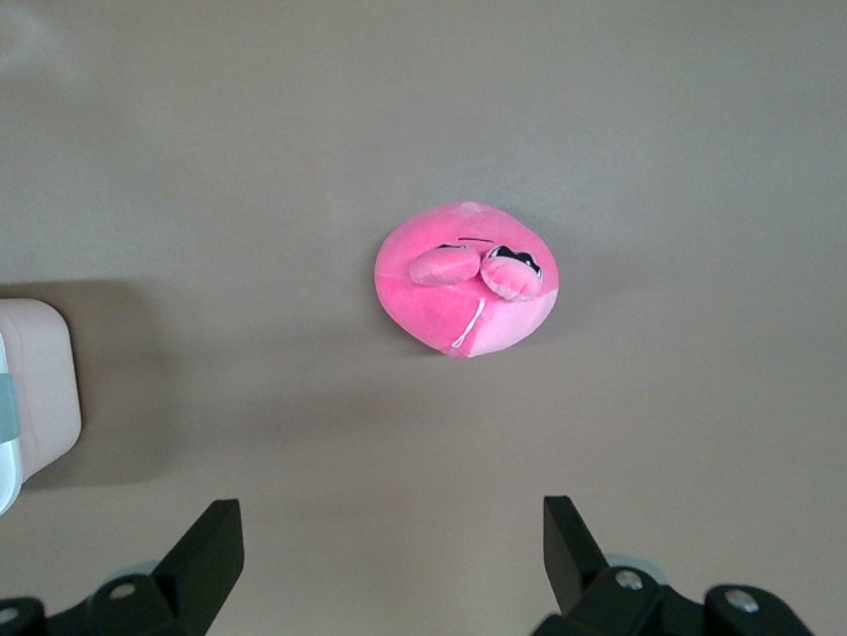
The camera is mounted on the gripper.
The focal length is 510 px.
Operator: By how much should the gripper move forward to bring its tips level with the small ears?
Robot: 27.5 centimeters
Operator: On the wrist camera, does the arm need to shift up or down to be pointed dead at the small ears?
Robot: up
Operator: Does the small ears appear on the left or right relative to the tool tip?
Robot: right
